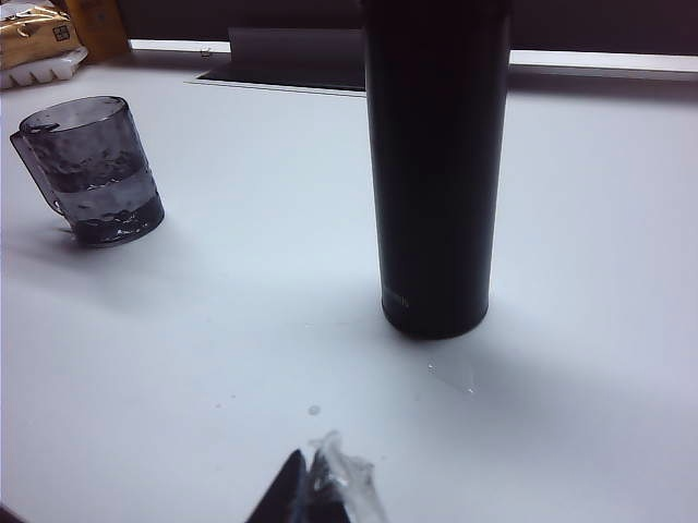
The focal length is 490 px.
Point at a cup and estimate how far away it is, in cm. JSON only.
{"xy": [79, 147], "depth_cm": 35.5}
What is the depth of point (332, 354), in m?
0.285
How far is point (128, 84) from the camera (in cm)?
80.1
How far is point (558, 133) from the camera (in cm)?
49.9
